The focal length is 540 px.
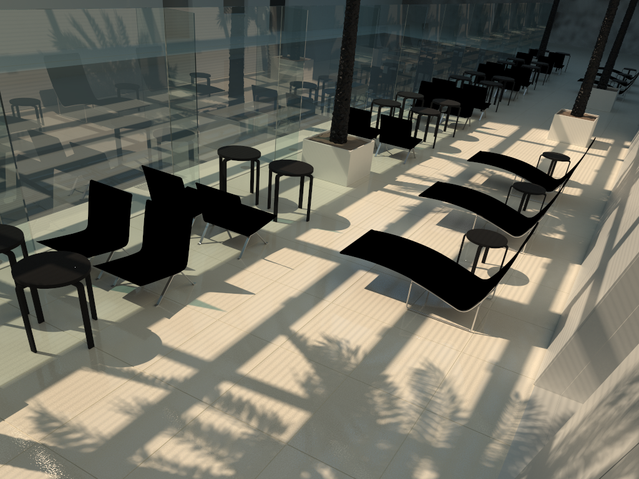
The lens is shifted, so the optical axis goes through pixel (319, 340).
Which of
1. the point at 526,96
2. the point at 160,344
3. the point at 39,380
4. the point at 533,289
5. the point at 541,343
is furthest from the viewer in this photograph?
the point at 526,96

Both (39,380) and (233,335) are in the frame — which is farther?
(233,335)

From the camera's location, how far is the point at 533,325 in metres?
6.59

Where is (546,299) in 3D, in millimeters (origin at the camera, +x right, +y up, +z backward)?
(2998, 549, -7172)

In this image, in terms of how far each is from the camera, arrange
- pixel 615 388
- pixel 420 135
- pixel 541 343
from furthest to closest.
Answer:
pixel 420 135 → pixel 541 343 → pixel 615 388

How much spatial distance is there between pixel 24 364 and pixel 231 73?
595 cm

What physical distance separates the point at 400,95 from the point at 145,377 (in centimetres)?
1132

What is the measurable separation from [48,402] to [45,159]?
3.32 meters

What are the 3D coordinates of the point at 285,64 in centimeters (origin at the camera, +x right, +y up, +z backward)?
(-61, 492, -970)

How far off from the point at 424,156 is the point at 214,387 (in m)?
8.94

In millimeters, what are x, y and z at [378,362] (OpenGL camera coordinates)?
(615, -223, -5677)

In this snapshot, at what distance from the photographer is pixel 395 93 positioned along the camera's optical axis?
47.8 ft

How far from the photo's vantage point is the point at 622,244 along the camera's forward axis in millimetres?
5626

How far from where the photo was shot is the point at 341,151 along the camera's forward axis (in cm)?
970

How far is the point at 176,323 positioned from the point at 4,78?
10.2 ft

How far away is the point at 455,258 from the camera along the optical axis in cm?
793

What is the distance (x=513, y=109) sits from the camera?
17476 mm

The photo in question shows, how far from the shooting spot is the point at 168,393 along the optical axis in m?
4.98

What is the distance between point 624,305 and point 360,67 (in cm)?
923

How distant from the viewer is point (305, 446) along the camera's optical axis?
15.1 feet

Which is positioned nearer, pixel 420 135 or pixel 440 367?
pixel 440 367

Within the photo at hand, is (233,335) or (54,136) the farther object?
(54,136)

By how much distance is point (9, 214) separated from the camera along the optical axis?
6102mm
